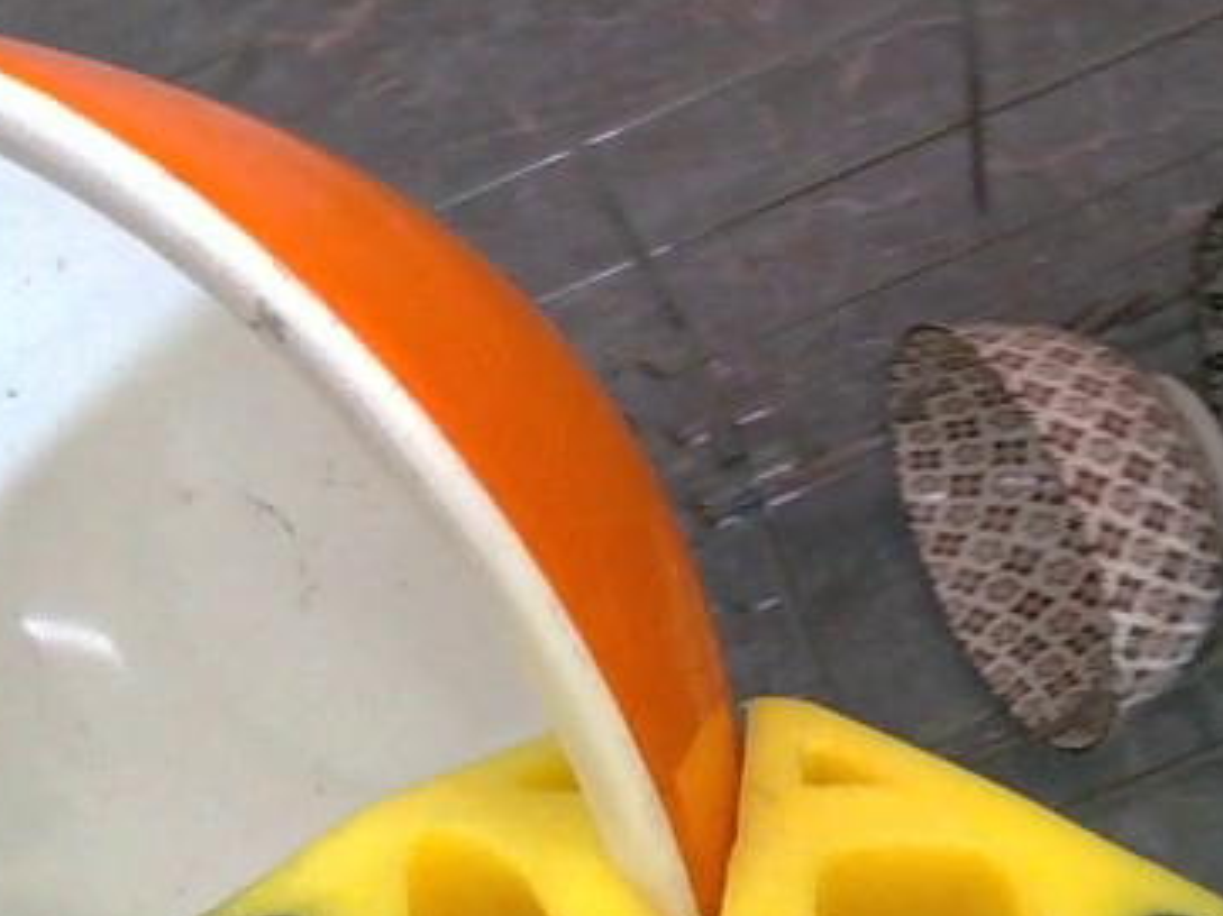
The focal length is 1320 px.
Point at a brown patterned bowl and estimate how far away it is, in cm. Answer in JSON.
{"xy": [1015, 506], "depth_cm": 39.9}
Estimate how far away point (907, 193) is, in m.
0.499
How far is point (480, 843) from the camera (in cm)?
7.1
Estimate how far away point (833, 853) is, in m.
0.070
